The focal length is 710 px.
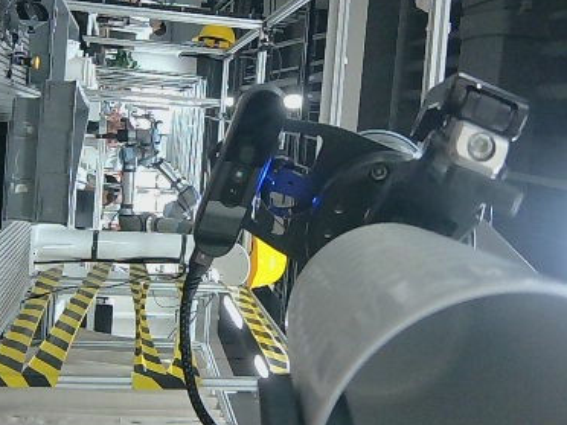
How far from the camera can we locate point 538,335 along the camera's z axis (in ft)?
0.61

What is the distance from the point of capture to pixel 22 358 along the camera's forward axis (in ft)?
6.55

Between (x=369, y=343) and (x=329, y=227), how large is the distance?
0.587 ft

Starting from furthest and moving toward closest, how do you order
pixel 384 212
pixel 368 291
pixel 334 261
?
pixel 384 212, pixel 334 261, pixel 368 291

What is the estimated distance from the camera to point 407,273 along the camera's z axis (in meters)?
0.15

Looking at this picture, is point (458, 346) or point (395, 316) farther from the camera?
point (458, 346)

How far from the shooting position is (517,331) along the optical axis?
7.72 inches

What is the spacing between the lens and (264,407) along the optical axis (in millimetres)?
143

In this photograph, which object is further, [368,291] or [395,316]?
[368,291]

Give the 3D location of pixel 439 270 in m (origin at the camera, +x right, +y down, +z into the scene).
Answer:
(0.032, 0.012, 0.148)

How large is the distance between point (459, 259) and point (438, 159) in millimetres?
93

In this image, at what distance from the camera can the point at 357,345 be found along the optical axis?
13.5 cm

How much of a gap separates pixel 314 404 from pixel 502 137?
12.9 centimetres

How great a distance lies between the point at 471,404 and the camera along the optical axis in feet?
0.68

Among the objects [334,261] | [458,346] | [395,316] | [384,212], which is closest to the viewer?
[395,316]

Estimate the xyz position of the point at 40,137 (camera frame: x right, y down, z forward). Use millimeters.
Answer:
(-697, -213, 1985)

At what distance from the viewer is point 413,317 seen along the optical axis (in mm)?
129

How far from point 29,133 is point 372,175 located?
1.85m

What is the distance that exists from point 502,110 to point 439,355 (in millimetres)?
82

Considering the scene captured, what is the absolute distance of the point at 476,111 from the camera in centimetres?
23.4

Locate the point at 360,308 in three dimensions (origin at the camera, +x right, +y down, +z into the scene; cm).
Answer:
(1.6, 2.0, 14.8)

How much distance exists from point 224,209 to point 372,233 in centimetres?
15.1
